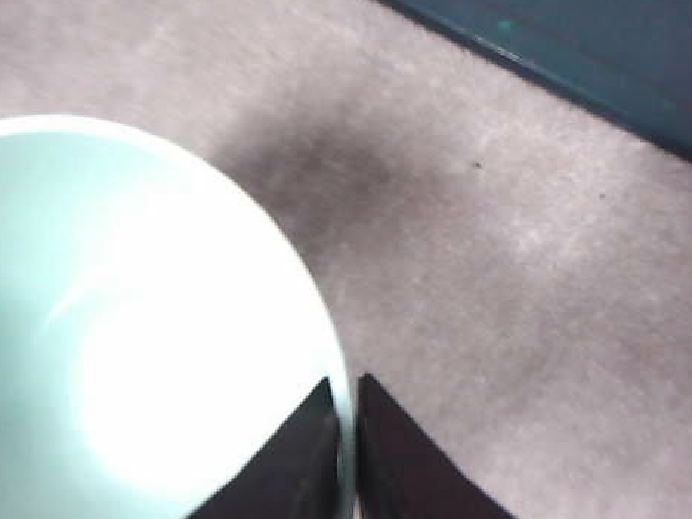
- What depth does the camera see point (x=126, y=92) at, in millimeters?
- Around 213 mm.
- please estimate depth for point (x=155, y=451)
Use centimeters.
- Maybe 16.8 cm.
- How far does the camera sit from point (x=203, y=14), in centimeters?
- It's roughly 21.0 cm from the lens.
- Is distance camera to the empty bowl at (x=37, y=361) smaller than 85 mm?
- no
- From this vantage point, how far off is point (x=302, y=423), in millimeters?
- Around 102 mm.
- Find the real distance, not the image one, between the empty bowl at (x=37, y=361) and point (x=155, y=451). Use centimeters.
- It's about 3.7 cm.
